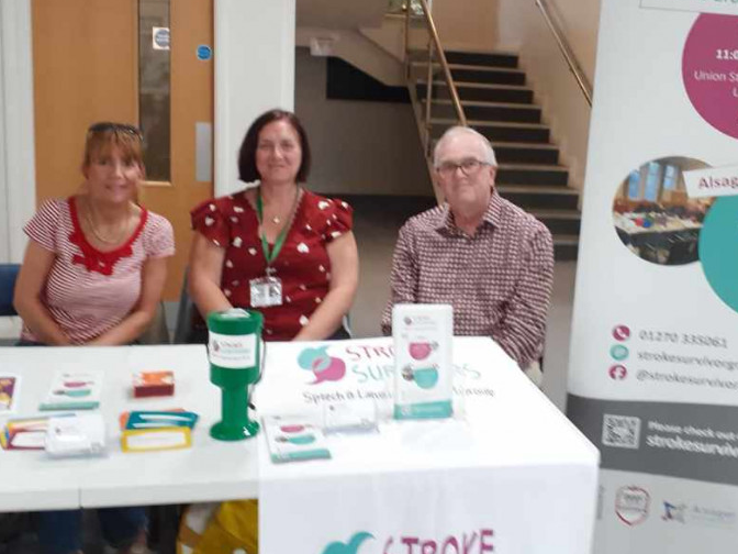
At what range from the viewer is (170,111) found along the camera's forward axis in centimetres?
378

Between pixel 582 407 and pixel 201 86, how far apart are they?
2.53 m

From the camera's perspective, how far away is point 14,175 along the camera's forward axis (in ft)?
12.2

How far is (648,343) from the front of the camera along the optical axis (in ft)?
6.29

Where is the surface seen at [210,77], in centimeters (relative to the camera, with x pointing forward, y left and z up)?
(376, 75, 94)

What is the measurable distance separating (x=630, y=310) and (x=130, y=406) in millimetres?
1163

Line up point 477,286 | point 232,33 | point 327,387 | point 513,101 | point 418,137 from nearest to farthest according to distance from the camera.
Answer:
point 327,387 → point 477,286 → point 232,33 → point 513,101 → point 418,137

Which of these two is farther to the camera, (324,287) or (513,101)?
(513,101)

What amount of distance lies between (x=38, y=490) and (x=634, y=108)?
145 centimetres

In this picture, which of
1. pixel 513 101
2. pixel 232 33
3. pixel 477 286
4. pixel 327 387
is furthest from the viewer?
pixel 513 101

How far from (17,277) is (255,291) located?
81 cm

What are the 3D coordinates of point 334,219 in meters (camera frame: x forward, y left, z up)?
(2.47, 0.11, 0.18)

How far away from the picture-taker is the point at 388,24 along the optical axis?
7.91m

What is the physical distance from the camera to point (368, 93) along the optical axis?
8541 mm

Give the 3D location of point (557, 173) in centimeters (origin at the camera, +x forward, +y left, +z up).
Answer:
(629, -153, 84)

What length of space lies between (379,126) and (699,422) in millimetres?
7064

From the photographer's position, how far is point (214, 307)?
2.37 m

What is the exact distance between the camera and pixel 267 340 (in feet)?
7.96

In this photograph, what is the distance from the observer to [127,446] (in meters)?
1.45

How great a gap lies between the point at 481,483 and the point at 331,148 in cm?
750

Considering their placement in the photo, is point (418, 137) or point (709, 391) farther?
point (418, 137)

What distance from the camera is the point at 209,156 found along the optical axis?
3846mm
